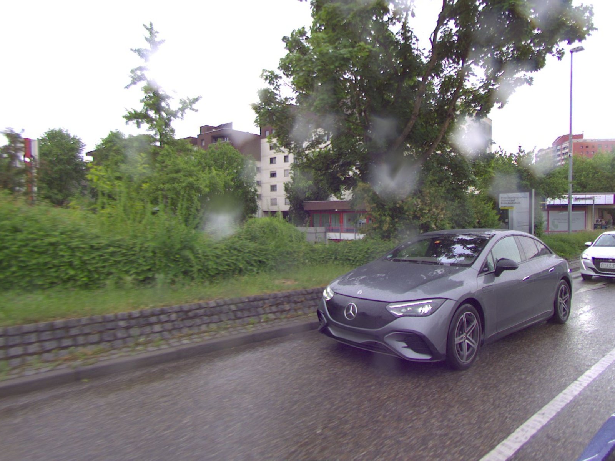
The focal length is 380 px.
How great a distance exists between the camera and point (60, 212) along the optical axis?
677cm

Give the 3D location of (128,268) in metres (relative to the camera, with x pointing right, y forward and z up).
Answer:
(-2.94, 6.39, -0.60)

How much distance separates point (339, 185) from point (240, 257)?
7.94m

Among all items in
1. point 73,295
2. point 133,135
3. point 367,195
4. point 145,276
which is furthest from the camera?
point 133,135

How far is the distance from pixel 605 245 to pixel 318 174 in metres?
9.48

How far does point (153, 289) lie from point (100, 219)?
3.05 meters

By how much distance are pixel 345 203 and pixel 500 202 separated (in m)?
7.52

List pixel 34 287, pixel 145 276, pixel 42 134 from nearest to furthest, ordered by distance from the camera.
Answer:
pixel 34 287, pixel 145 276, pixel 42 134

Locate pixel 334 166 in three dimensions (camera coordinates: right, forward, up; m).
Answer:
(1.14, 15.64, 2.53)

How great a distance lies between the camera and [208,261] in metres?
7.17

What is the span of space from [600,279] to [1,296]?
13.8 meters

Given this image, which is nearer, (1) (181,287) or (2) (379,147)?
(1) (181,287)

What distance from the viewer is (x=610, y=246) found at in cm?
1093

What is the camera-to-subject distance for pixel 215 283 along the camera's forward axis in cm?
714

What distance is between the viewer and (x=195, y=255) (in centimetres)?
682

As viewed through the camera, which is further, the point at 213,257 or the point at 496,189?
the point at 496,189

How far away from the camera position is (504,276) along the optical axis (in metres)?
4.71

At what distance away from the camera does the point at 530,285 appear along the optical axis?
16.4 feet

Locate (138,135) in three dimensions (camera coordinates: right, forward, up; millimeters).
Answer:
(-7362, 16875, 4029)

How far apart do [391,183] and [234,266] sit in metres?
5.80

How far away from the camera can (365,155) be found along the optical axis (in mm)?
12224

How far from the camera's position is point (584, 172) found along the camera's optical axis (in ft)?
179

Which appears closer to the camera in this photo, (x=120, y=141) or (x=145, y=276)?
(x=145, y=276)
